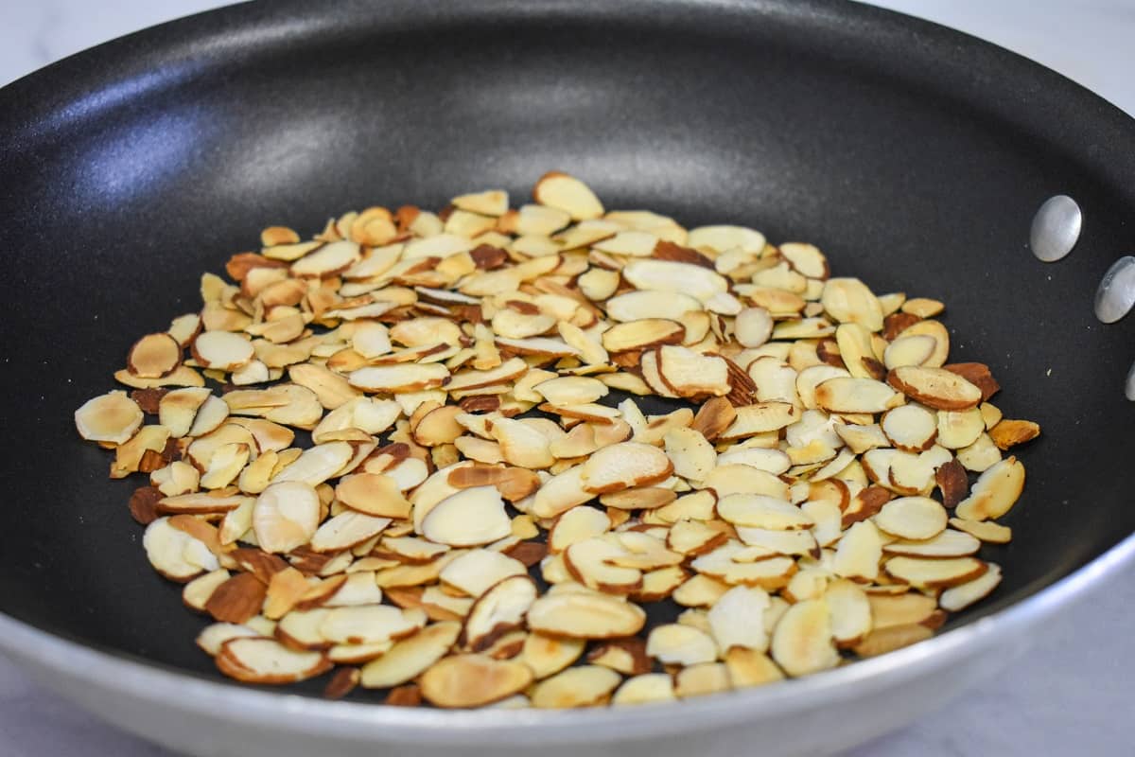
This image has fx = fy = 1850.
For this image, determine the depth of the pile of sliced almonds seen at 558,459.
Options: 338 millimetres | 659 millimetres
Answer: 338 millimetres
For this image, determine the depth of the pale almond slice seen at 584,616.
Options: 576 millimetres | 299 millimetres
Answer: 299 millimetres
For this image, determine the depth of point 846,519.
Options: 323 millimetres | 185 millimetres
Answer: 323 millimetres
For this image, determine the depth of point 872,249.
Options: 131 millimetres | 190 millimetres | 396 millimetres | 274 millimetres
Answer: 396 millimetres
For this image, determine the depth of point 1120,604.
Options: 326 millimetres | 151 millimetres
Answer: 326 millimetres
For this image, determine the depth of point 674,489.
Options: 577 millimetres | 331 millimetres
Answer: 331 millimetres
